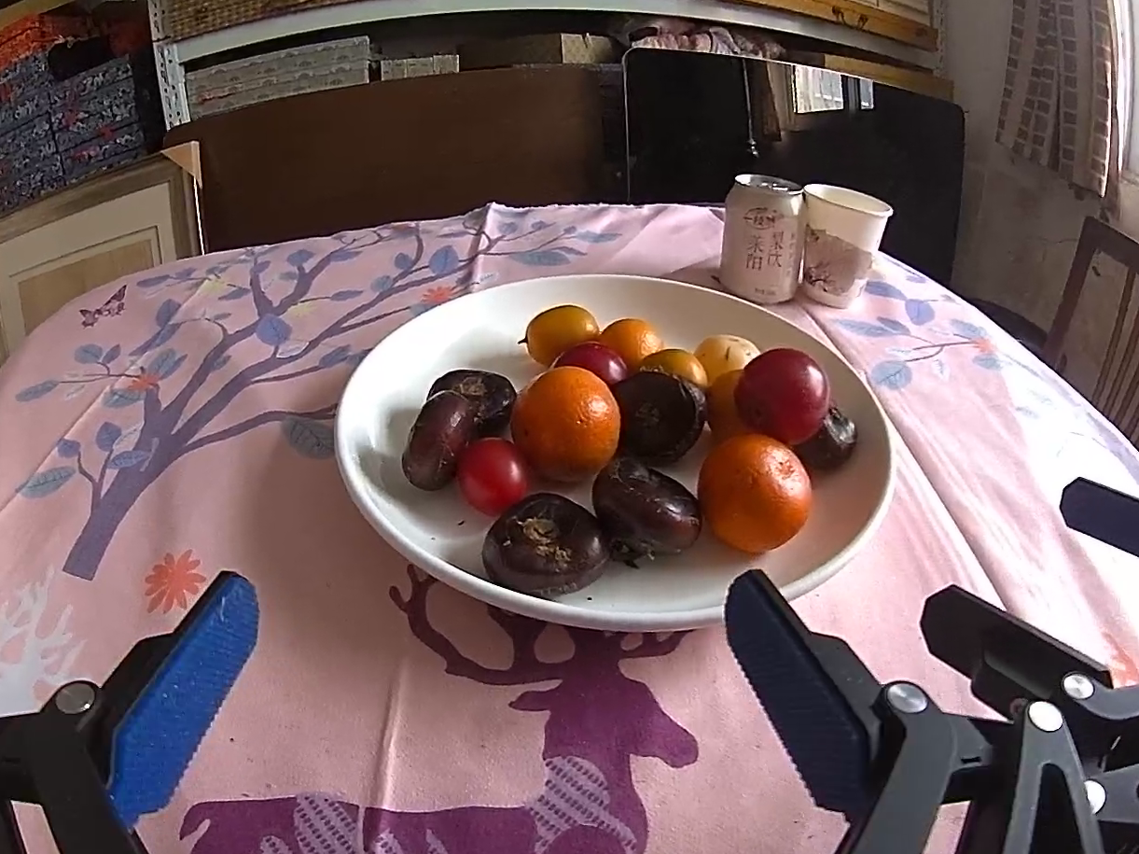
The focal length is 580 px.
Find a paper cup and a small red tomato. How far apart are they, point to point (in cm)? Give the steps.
Paper cup: pixel (844, 241), depth: about 35.0 cm
Small red tomato: pixel (492, 474), depth: about 21.7 cm
Difference in the image plane: about 30.0 cm
Depth difference = 35.0 - 21.7 = 13.3 cm
Distance = sqrt(difference in the image plane^2 + depth difference^2) = sqrt(30.0^2 + 13.3^2) = 32.8 cm
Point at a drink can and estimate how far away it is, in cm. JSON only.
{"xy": [760, 236], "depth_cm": 36.8}
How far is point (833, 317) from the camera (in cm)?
36.8
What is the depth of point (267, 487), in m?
0.26
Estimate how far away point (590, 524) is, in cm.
19.1
